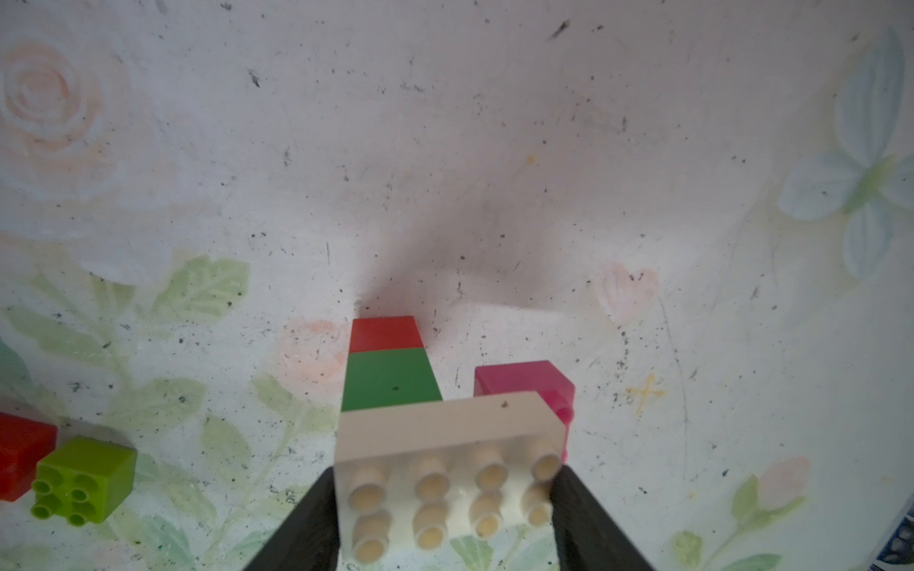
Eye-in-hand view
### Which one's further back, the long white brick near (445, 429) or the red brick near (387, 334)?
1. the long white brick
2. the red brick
2

